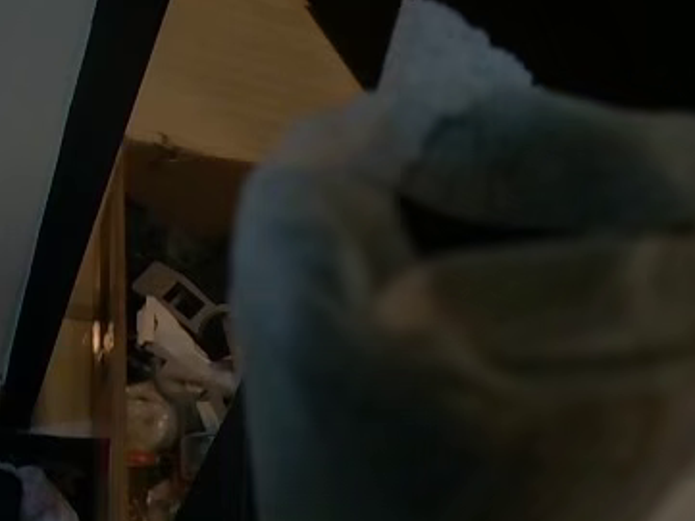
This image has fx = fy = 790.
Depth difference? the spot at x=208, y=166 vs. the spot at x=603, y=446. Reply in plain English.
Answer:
28.5 inches farther.
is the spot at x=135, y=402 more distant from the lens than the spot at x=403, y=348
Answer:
yep
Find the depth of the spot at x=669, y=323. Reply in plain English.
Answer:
Roughly 4.2 inches.
